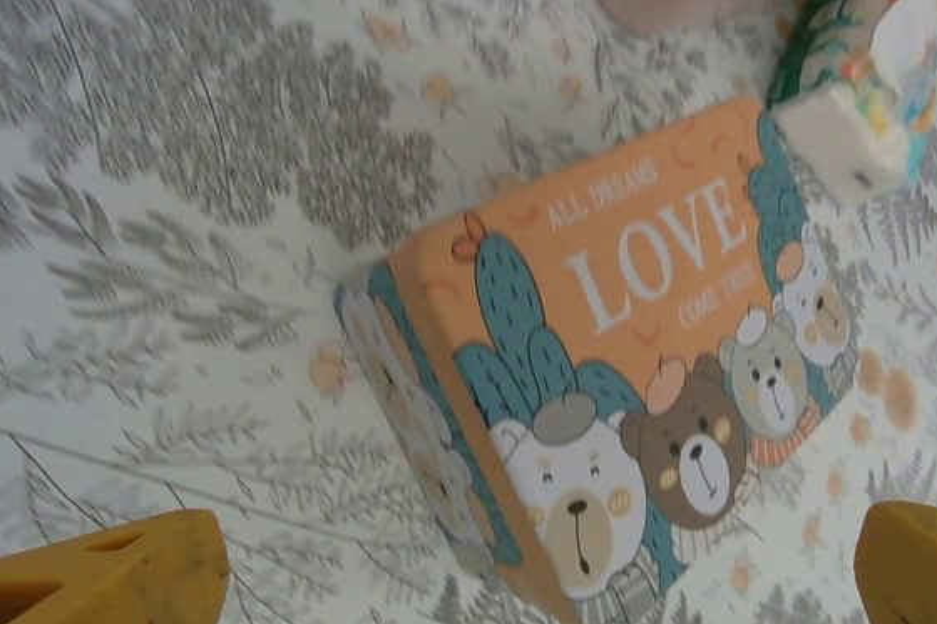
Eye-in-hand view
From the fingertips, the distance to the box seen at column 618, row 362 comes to 4.4 inches.
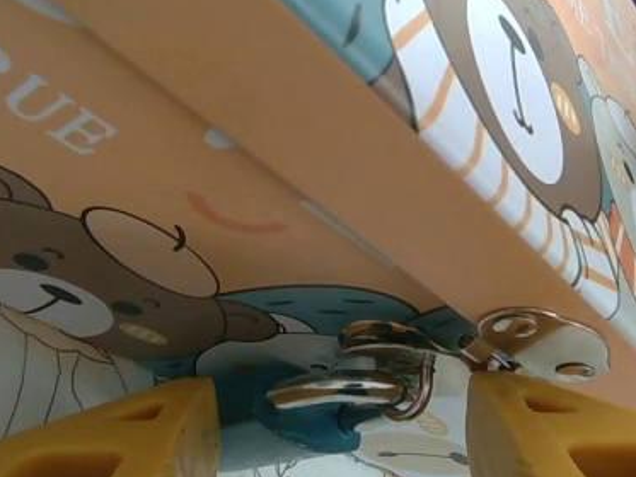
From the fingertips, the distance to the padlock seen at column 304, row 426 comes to 0.3 inches.
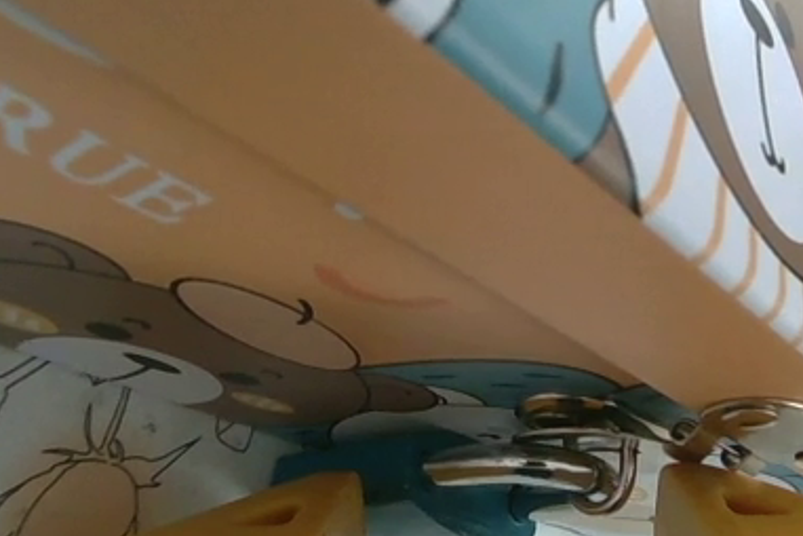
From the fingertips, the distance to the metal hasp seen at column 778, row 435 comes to 1.3 inches.
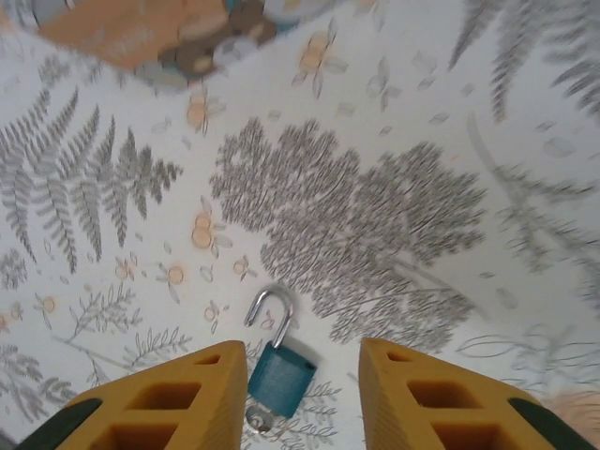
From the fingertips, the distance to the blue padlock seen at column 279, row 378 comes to 2.9 inches.
